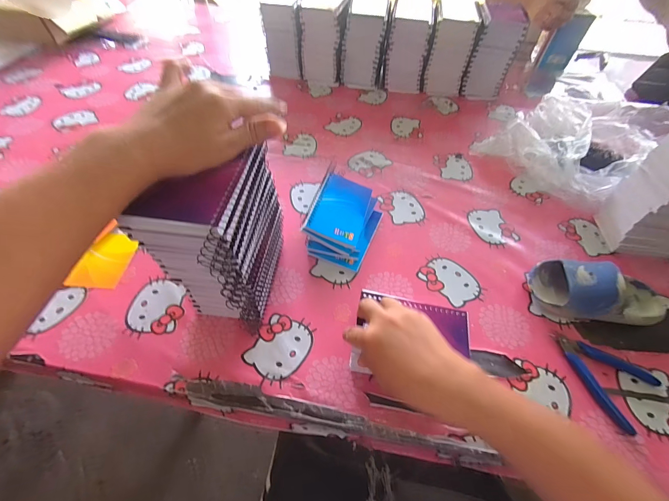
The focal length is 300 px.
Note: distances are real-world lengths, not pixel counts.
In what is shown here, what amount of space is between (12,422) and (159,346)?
1.277 metres

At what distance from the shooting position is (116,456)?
1.006 metres

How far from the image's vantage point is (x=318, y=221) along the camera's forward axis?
17.65 inches

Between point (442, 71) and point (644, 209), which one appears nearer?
point (644, 209)

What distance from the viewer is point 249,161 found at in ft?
0.916

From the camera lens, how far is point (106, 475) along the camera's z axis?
978mm

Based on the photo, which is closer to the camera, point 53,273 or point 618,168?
point 53,273

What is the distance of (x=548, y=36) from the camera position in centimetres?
85.4

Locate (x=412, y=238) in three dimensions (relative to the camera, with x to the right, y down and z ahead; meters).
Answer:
(0.129, -0.019, 0.493)

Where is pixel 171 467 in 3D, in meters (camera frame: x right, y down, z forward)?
(-0.547, 0.728, 1.000)

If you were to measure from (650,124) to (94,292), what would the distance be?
3.384 ft

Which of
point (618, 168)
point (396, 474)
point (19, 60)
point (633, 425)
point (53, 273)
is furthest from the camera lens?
point (19, 60)

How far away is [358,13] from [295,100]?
22.9cm

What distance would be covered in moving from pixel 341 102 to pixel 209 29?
629 millimetres

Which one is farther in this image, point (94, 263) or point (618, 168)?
point (618, 168)

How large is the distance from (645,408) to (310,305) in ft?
1.384

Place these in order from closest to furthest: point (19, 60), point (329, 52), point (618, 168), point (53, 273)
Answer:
point (53, 273), point (618, 168), point (329, 52), point (19, 60)

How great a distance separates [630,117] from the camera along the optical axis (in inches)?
23.98

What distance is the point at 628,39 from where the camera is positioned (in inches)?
52.22

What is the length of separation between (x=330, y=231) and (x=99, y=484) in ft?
3.948

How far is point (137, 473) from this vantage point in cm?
98.7

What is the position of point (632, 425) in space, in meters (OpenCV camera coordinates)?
(0.345, 0.202, 0.344)

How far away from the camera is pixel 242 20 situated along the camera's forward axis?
1.042 metres
